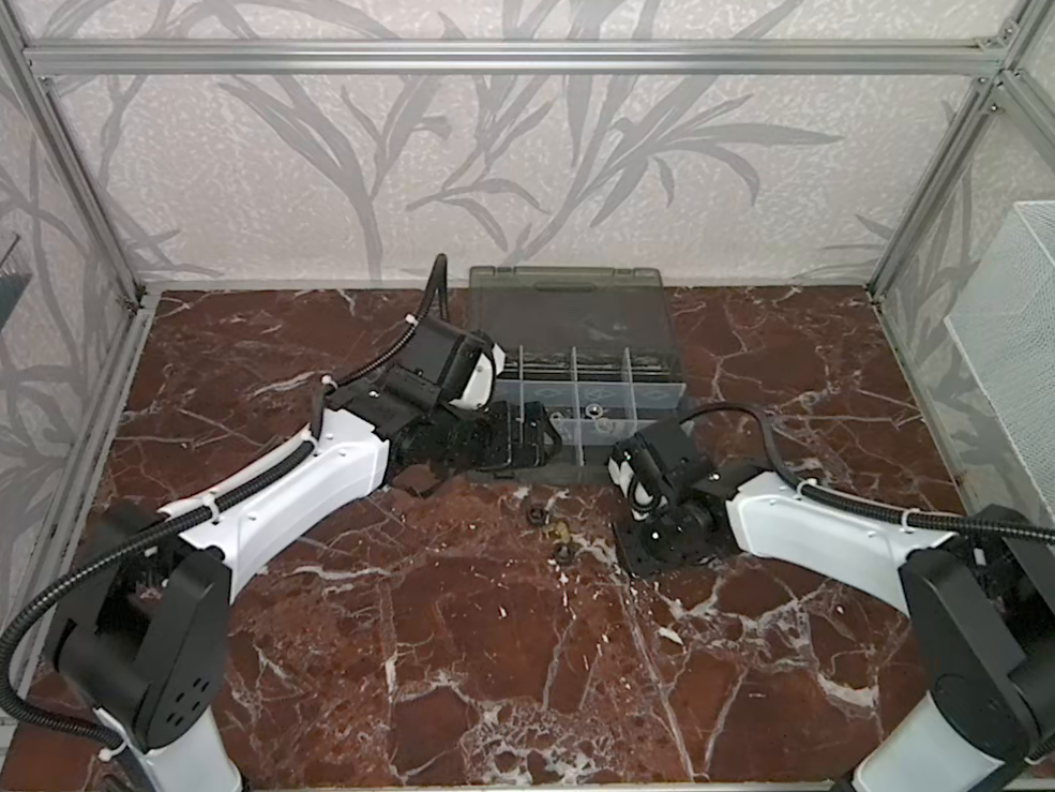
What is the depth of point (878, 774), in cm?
62.9
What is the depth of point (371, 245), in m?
1.230
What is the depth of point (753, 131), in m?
1.077
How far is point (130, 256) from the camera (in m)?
1.222
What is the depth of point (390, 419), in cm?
63.3
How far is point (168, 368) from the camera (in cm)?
114.4
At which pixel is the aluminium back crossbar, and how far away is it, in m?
(930, 58), 0.969 m
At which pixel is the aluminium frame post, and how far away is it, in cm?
(931, 191), 111.4 cm
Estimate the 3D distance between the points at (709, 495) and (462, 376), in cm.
23.8
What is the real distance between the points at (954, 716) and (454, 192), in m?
0.875
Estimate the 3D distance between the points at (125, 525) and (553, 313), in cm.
85.6
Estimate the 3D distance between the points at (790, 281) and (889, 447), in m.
0.333
